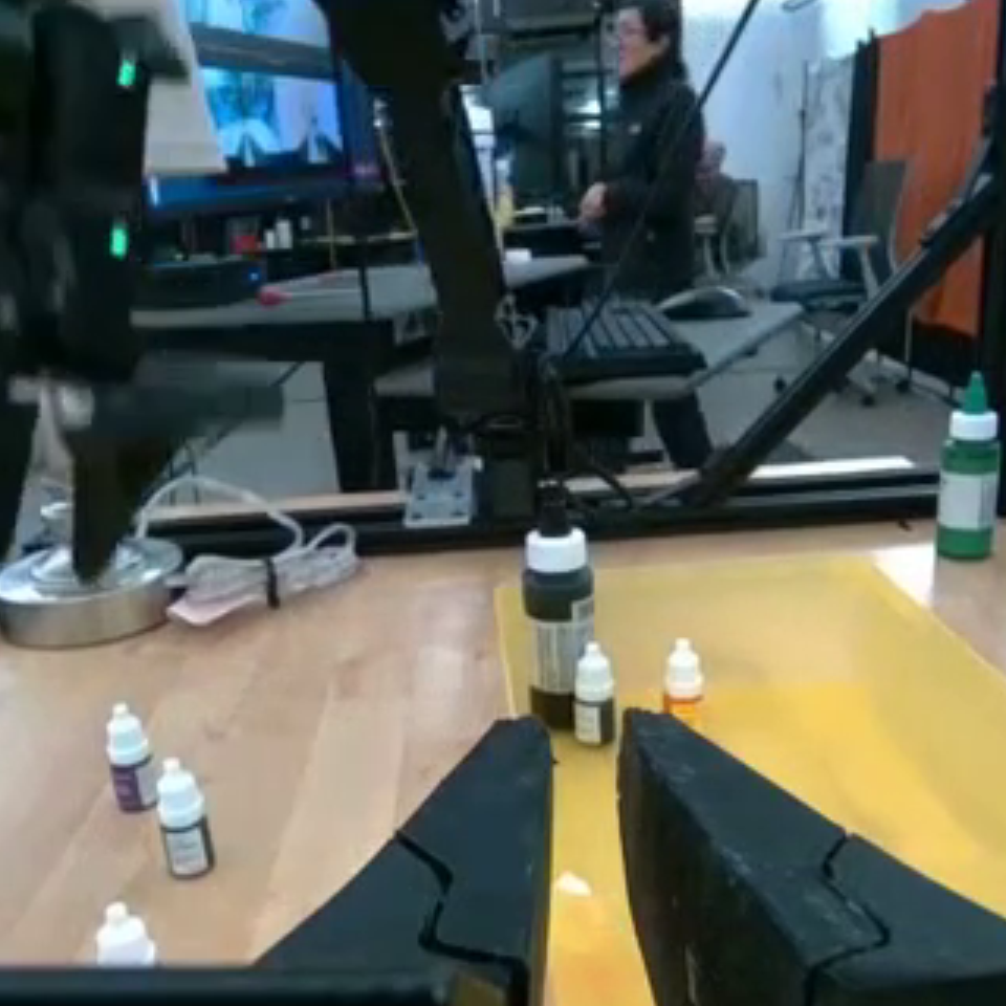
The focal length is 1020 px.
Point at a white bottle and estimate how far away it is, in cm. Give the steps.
Position in the image: (187, 822)
Edge pixels: (172, 758), (193, 875)
Size in the image = sqrt((193 - 172)^2 + (875 - 758)^2) = 119 px
Real size: about 4.8 cm
Depth = focal length * real size / size in the image = 1020 * 4.8 / 119 = 41.1 cm
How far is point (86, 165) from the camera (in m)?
0.357
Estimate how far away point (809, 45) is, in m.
4.095
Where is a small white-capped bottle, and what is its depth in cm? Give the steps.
Position in the image: (130, 756)
Edge pixels: (118, 705), (141, 809)
Size in the image = sqrt((141 - 118)^2 + (809 - 705)^2) = 107 px
Real size: about 5.0 cm
Depth = focal length * real size / size in the image = 1020 * 5.0 / 107 = 47.7 cm
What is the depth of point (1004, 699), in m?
0.383
